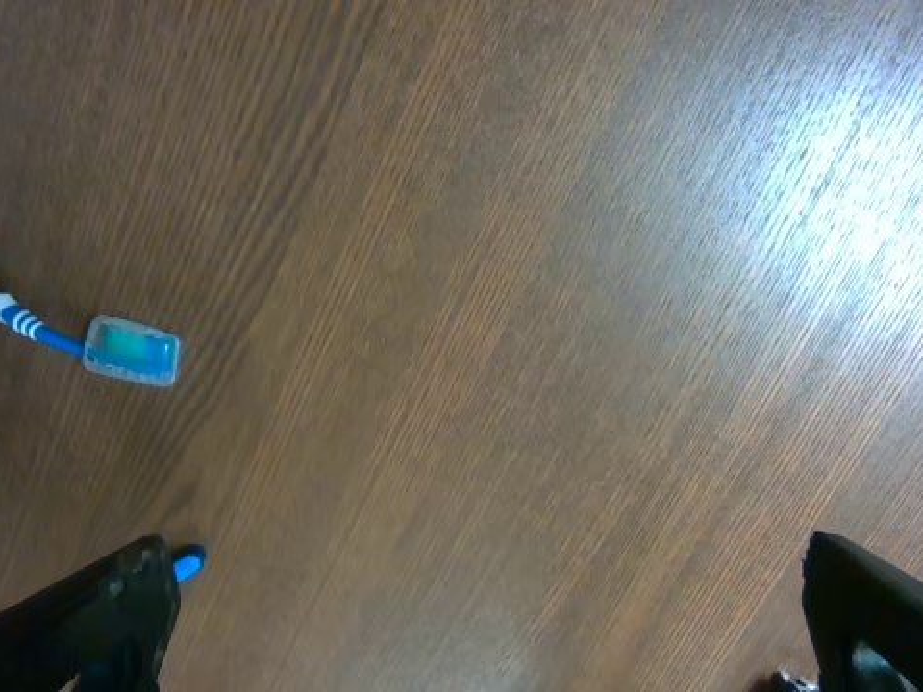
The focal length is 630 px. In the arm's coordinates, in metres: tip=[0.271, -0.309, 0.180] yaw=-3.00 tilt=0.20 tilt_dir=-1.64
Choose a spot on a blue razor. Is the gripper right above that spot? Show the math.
Blue razor: at (127, 352)
Going straight down, the gripper lands at: (459, 322)
Error right in the picture ~ -0.145 m
Error up in the picture ~ -0.012 m
Picture right, in the arm's axes = (cos(yaw), sin(yaw)) = (cos(-3.00), sin(-3.00)) = (-0.990, -0.141)
Picture up, in the arm's axes = (-sin(yaw), cos(yaw)) = (0.141, -0.990)
Move = error right * picture right + error up * picture up = -0.145 * (-0.990, -0.141) + (-0.012) * (0.141, -0.990) = (0.142, 0.032) m
New position = tip + move = (0.271, -0.309) + (0.142, 0.032) = (0.413, -0.277) m
Length of the move = sqrt(0.142**2 + 0.032**2) = 0.146 m
Lined up (within 0.02 m)? 0.146 >= 0.02, so no
